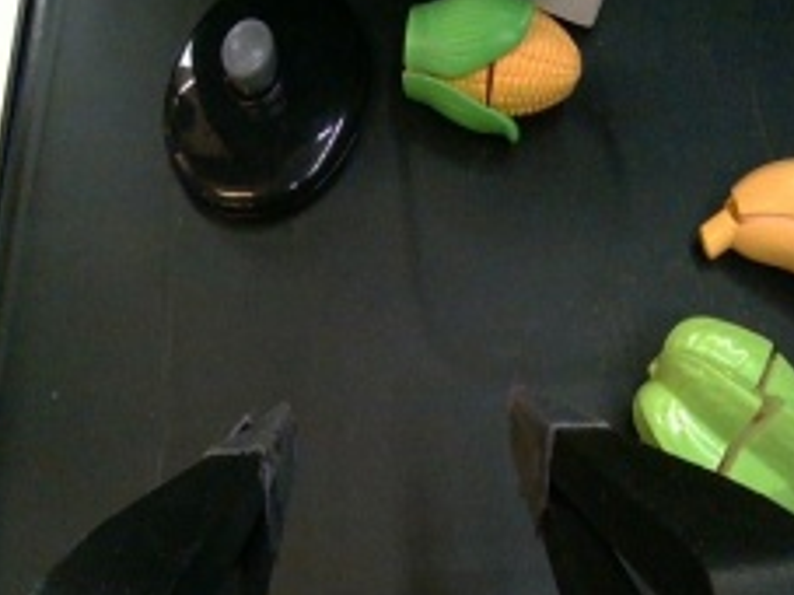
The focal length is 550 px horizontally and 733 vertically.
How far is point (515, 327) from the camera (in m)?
0.24
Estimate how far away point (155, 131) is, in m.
0.31
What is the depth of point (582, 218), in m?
0.25
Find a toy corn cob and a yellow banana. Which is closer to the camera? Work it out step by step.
Toy corn cob: pixel (480, 57), depth ≈ 24.1 cm
Yellow banana: pixel (774, 215), depth ≈ 21.6 cm
Depths: 21.6 < 24.1
Answer: yellow banana
